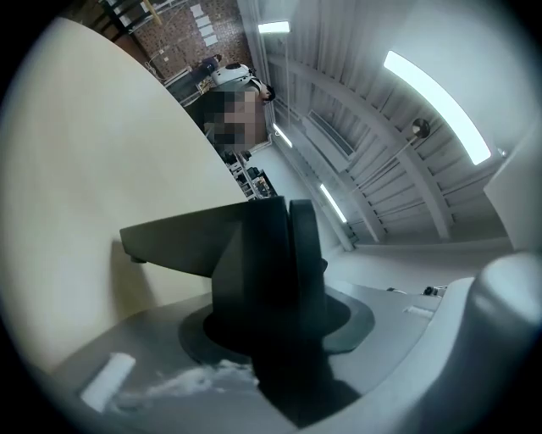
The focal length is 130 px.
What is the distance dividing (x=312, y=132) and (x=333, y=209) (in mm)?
2310

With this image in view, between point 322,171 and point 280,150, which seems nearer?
point 322,171

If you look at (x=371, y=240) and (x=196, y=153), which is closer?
(x=196, y=153)

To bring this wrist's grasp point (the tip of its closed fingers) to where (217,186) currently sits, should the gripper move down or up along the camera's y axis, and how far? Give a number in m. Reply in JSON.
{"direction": "up", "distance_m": 0.132}

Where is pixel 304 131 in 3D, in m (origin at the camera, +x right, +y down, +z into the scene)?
(0.871, -2.276, 3.136)

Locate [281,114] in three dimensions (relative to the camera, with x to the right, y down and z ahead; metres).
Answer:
(0.288, -3.299, 3.629)

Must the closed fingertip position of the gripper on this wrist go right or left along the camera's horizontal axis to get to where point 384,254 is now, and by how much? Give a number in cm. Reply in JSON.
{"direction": "right", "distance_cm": 237.6}

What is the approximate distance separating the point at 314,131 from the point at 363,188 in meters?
1.734

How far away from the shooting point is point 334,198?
395.2 cm

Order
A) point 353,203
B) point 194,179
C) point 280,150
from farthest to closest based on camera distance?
point 280,150 → point 353,203 → point 194,179

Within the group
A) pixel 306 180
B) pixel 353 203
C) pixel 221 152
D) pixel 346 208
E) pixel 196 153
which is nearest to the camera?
pixel 196 153

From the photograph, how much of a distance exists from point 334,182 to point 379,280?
279.6 cm

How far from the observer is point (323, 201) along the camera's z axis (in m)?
3.998

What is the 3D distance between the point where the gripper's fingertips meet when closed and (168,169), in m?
0.211

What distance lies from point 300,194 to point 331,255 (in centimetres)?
245.6

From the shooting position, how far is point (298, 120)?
2998 mm

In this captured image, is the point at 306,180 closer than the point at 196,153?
No

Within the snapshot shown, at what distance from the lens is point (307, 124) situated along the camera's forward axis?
104.05 inches

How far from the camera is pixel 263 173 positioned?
4925 millimetres

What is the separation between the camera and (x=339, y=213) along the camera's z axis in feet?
10.166

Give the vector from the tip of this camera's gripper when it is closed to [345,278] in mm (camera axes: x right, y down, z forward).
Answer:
(1690, 1465, 2487)

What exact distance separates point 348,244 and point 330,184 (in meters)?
1.923

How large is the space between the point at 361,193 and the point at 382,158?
108.2cm

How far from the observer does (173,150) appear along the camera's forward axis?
18.4 centimetres

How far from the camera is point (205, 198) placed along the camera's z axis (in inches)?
9.40

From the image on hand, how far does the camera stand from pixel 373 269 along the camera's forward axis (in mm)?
2109

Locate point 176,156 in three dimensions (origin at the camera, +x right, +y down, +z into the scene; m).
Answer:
(-0.176, -0.106, 0.191)
